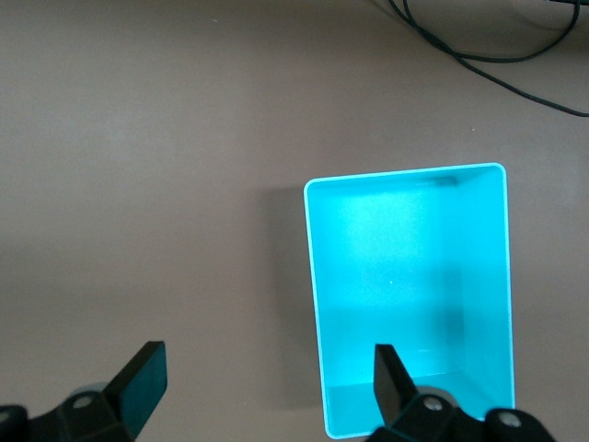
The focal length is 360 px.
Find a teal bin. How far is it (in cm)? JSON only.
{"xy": [409, 244], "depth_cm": 51.8}
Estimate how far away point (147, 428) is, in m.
0.521
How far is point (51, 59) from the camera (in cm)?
47.8
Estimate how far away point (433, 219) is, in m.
0.517
